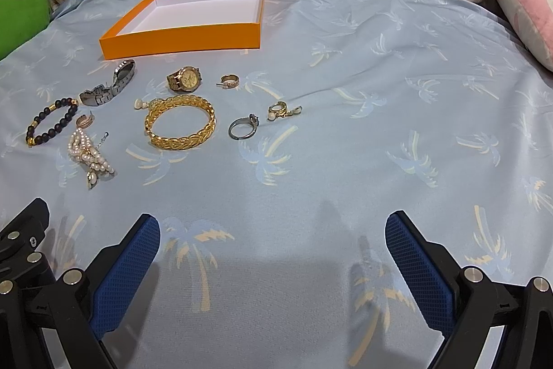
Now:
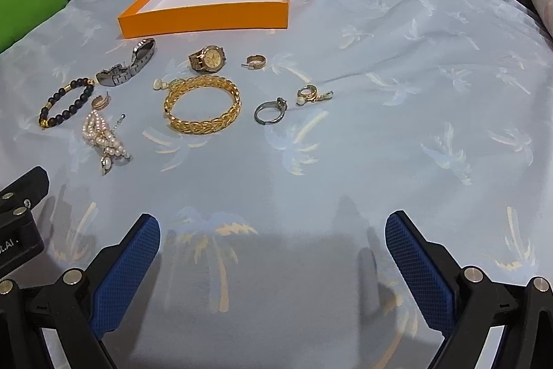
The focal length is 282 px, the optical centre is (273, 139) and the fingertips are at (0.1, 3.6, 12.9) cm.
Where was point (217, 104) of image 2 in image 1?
[194, 121]
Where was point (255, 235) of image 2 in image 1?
[232, 240]
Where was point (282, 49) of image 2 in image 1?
[255, 68]
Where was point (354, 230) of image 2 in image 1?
[326, 234]
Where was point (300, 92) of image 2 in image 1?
[271, 108]
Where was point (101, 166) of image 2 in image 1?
[87, 181]
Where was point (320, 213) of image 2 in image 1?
[293, 219]
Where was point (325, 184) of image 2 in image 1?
[296, 193]
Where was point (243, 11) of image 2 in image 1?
[218, 32]
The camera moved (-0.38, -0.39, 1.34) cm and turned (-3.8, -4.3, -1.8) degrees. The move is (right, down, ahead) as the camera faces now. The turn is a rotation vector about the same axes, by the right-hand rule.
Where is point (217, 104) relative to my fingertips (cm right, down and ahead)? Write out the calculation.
Match in image 1: (194, 121)
Lens distortion: small
Without the rotation = (194, 121) rotated by (3.8, 4.3, 1.8) degrees = (217, 100)
Disparity in y = 100 - 104 = -4 px, too small to triangulate
Depth: about 20.7 cm
Right of the camera = (x - centre x) * depth / focal length = (217 - 273) * 20.7 / 282 = -4.1 cm
Down from the camera = (y - centre y) * depth / focal length = (104 - 139) * 20.7 / 282 = -2.6 cm
From the fingertips = (right, down, depth) - fingertips = (-4.1, -2.6, 20.7) - (0.1, 3.6, 12.9) = (-4.2, -6.2, 7.8) cm
Between the fingers? no
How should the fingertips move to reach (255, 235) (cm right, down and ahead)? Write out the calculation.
Match in image 1: (232, 240)
Lens distortion: small
Without the rotation = (232, 240) rotated by (3.8, 4.3, 1.8) degrees = (251, 218)
Disparity in y = 218 - 235 = -17 px
Pixels from centre = 218 - 139 = 79 px
Depth = (focal length * move down - pixels from centre * move ahead) / disparity = (282 * (-0.39) - 79 * 1.34) / (-17) = (-109.98 - 105.86) / (-17) = -215.84 / (-17) = 12.7 cm
Right of the camera: about -0.8 cm
Down from the camera: about 4.5 cm
From the fingertips = (right, down, depth) - fingertips = (-0.8, 4.5, 12.7) - (0.1, 3.6, 12.9) = (-0.9, 0.9, -0.2) cm
Between the fingers? yes
